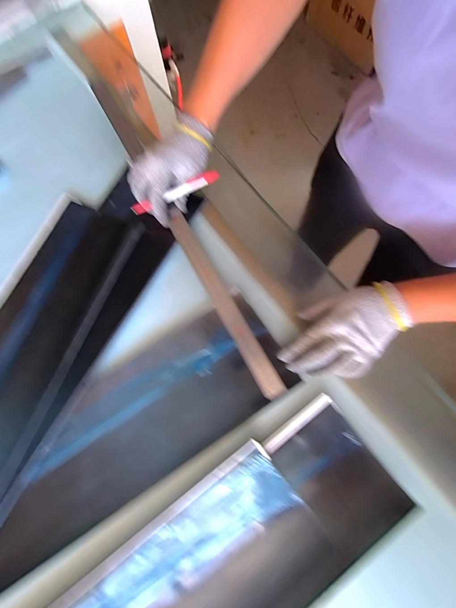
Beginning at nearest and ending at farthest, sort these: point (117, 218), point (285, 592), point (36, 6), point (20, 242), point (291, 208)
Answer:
1. point (285, 592)
2. point (117, 218)
3. point (20, 242)
4. point (36, 6)
5. point (291, 208)

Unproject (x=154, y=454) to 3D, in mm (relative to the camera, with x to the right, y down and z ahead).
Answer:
(-97, 197, 342)

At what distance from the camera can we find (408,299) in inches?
12.76

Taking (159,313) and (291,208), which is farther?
(291,208)

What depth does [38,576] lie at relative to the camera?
1.039 feet

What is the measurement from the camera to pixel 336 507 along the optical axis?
11.92 inches

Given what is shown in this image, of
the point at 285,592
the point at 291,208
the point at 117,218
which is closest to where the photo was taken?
the point at 285,592

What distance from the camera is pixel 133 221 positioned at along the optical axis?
15.73 inches

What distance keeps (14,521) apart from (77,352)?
0.216 metres

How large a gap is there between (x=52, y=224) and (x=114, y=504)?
0.428 meters

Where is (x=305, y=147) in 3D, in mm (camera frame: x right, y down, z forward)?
(518, -1047, 1751)

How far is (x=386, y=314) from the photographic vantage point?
1.094 ft

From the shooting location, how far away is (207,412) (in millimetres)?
348

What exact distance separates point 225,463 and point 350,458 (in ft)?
0.517

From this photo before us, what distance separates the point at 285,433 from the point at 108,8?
97.4cm

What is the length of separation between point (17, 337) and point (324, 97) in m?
2.033

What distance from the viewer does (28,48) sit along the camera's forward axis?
1.832ft

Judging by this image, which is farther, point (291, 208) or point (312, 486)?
point (291, 208)

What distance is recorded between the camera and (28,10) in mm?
554

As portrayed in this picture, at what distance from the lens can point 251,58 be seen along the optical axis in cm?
34.4

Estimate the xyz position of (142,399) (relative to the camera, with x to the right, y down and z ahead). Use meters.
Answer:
(-0.117, 0.131, 0.358)

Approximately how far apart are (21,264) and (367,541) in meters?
0.597

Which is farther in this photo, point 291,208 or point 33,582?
point 291,208
